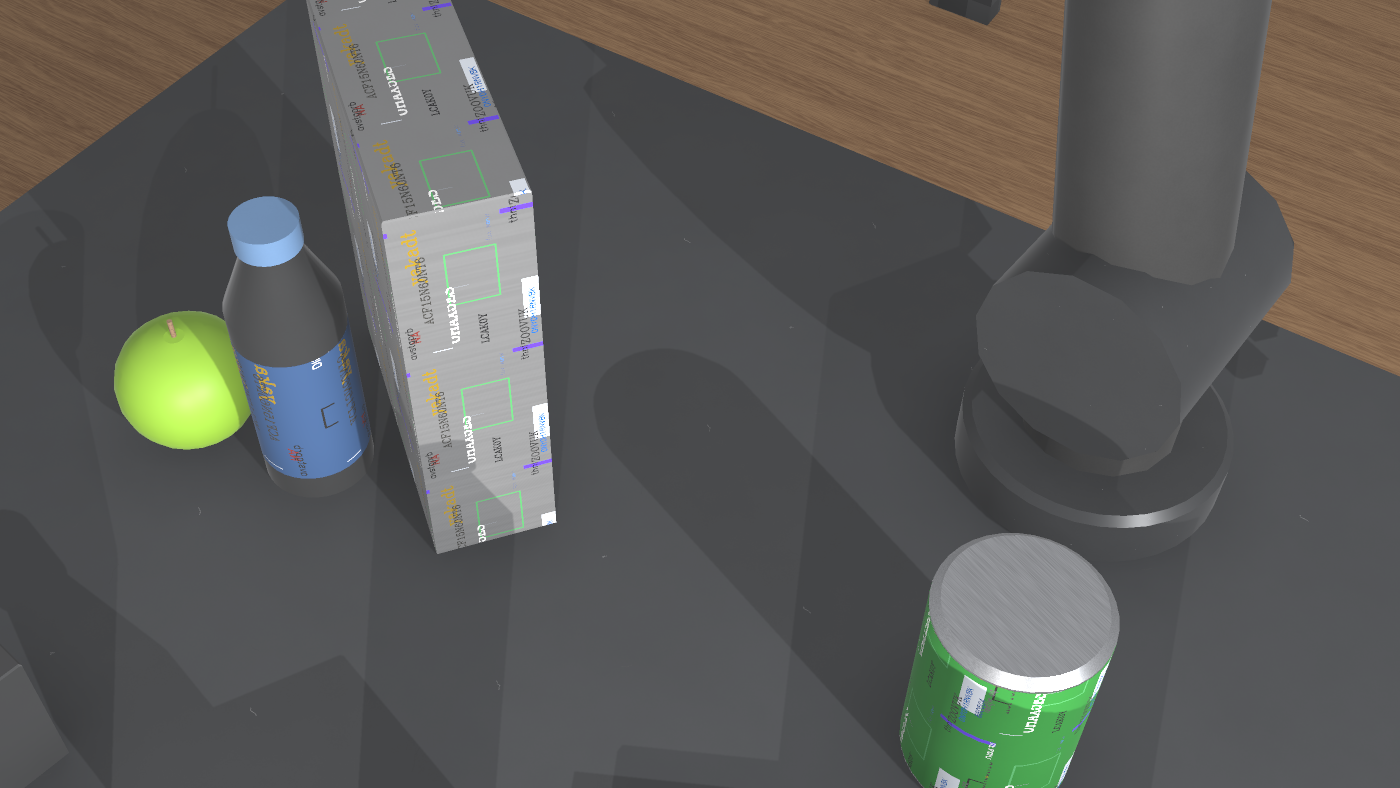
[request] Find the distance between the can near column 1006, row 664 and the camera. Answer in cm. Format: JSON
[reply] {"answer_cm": 62.1}
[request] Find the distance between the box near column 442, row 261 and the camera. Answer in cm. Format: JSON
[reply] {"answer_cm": 64.6}
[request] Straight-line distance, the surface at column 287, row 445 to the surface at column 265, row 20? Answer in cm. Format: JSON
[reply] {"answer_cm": 39.2}
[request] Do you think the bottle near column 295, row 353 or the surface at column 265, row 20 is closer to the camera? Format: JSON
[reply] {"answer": "bottle near column 295, row 353"}
